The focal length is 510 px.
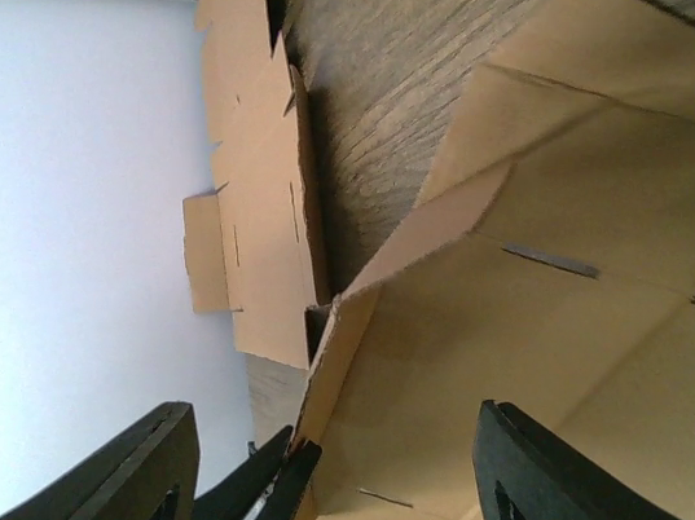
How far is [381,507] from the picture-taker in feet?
0.74

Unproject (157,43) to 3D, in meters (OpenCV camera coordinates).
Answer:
(-0.300, -0.342, 0.774)

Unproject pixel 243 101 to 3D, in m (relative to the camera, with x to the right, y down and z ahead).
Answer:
(-0.121, -0.186, 0.583)

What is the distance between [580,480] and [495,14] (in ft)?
0.68

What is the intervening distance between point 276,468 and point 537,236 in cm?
11.5

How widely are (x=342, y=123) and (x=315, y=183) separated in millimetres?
55

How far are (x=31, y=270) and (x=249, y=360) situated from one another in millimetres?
325

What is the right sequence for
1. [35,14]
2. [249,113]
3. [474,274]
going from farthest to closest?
[35,14], [249,113], [474,274]

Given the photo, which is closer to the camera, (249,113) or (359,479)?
(359,479)

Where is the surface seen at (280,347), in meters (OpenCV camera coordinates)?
(-0.074, 0.095, 0.553)

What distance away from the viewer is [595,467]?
0.222 ft

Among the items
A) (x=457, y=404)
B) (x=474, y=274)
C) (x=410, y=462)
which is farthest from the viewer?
(x=410, y=462)

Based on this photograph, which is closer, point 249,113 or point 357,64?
point 357,64

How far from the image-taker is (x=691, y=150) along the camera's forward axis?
136 mm

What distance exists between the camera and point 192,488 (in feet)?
0.31

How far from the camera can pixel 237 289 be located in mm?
708

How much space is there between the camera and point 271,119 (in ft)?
1.68

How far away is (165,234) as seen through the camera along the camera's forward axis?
0.76 m

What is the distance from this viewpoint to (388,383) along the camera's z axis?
0.19 meters

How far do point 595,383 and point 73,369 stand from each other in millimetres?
703

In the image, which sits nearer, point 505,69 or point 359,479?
point 505,69

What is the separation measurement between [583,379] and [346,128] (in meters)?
0.24

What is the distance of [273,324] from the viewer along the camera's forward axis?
568 mm
